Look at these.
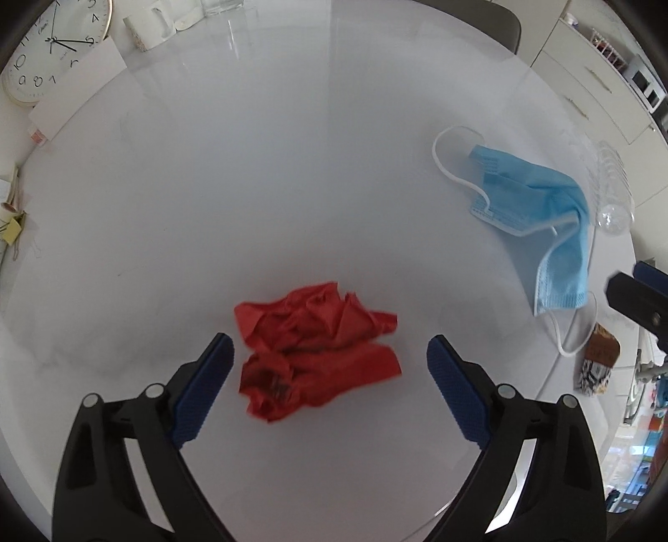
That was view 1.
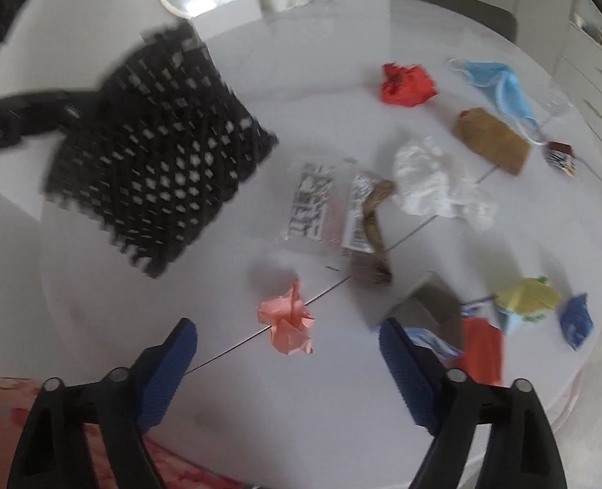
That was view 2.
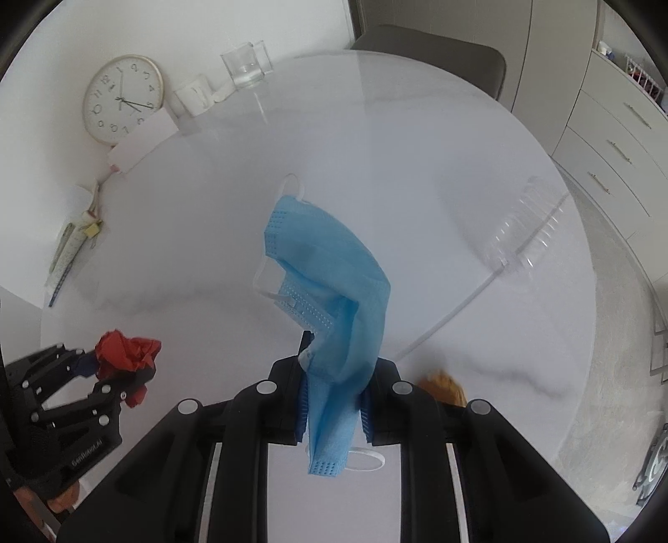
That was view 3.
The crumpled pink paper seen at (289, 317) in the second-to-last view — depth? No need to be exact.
From the look of it, the crumpled pink paper seen at (289, 317) in the second-to-last view is 7 inches from the camera.
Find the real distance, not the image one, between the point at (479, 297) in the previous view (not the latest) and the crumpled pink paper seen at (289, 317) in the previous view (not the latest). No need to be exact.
The crumpled pink paper seen at (289, 317) in the previous view (not the latest) lies at a distance from the point at (479, 297) in the previous view (not the latest) of about 6 inches.
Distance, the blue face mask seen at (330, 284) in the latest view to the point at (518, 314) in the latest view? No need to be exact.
The blue face mask seen at (330, 284) in the latest view and the point at (518, 314) in the latest view sit about 8 inches from each other.
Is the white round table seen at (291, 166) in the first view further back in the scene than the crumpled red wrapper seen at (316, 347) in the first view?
yes
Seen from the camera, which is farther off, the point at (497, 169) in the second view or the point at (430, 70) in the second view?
Of the two, the point at (497, 169) in the second view and the point at (430, 70) in the second view, the farther is the point at (430, 70) in the second view.
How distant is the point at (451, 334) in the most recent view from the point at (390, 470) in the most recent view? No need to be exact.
In the real scene, the point at (390, 470) in the most recent view and the point at (451, 334) in the most recent view are separated by 5 inches, point to point.
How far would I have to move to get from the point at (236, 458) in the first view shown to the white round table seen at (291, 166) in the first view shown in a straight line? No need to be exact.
The Euclidean distance from the point at (236, 458) in the first view shown to the white round table seen at (291, 166) in the first view shown measures 7 inches.
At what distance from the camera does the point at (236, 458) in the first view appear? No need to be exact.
The point at (236, 458) in the first view appears at a camera distance of 5 inches.
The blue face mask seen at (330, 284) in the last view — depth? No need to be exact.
From the lens, the blue face mask seen at (330, 284) in the last view is about 3 inches away.
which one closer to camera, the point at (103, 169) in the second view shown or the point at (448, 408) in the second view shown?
Comparing the point at (103, 169) in the second view shown and the point at (448, 408) in the second view shown, the smaller distance from the camera belongs to the point at (448, 408) in the second view shown.
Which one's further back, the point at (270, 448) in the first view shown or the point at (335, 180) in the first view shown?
For the point at (270, 448) in the first view shown versus the point at (335, 180) in the first view shown, the deeper object is the point at (335, 180) in the first view shown.
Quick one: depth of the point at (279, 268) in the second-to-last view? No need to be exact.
From the lens, the point at (279, 268) in the second-to-last view is about 9 inches away.
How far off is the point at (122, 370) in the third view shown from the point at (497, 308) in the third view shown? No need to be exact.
The vector from the point at (497, 308) in the third view shown to the point at (122, 370) in the third view shown has a length of 12 inches.
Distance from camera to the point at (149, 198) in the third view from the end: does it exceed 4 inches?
yes
